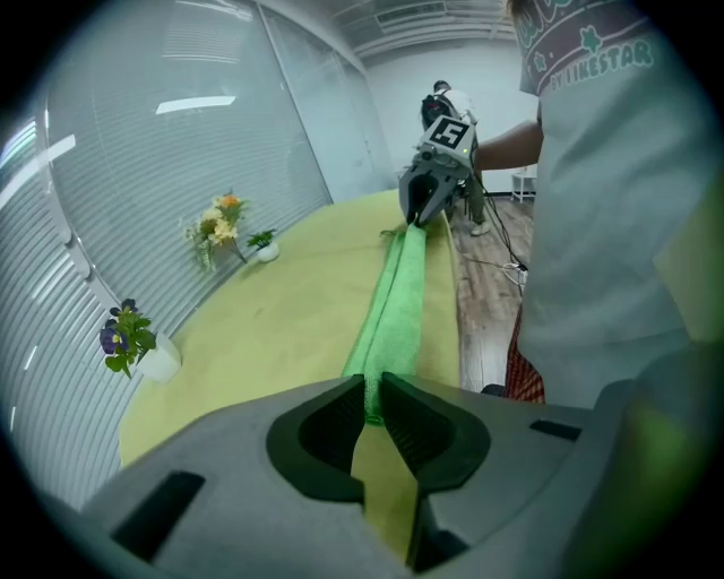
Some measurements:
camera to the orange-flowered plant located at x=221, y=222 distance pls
Approximately 37.7 cm.
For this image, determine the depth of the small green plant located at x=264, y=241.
It's 39.3 cm away.
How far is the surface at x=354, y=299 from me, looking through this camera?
Depth: 20.9 cm.
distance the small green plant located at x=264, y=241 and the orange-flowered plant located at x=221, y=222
It comes to 16.1 cm.
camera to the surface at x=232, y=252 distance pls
I'd say 46.6 cm.
